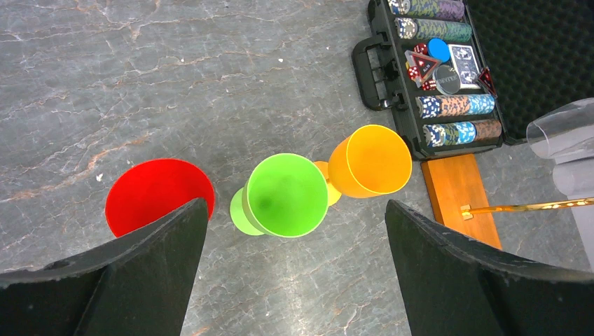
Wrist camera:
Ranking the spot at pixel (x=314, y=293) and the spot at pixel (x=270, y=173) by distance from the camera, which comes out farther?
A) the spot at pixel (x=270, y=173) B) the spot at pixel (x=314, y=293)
B
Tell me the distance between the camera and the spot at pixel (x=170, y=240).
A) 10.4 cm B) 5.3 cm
A
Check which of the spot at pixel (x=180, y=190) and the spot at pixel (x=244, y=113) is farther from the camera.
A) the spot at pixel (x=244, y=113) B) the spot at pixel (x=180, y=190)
A
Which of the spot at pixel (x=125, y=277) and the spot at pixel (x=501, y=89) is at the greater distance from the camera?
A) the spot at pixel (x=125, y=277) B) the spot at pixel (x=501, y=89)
B
